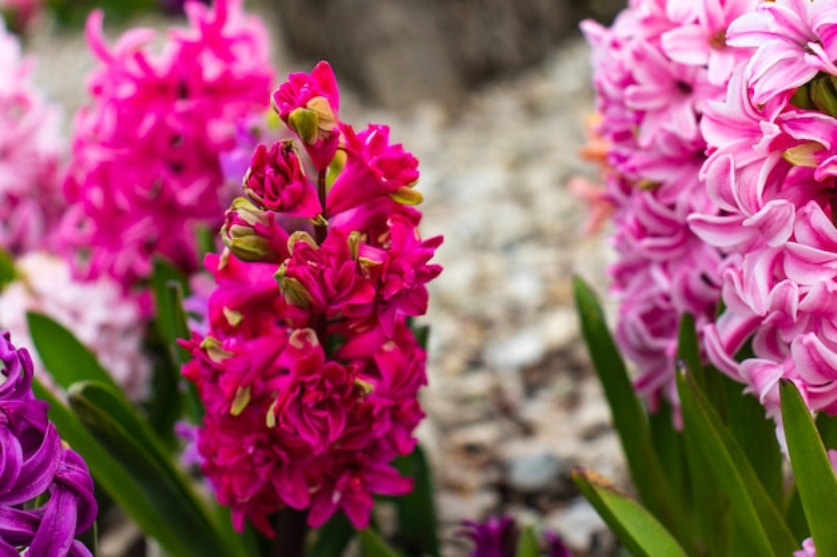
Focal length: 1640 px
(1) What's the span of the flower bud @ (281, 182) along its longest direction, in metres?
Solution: 0.024 meters
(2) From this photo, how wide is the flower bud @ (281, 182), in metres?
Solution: 0.017 meters
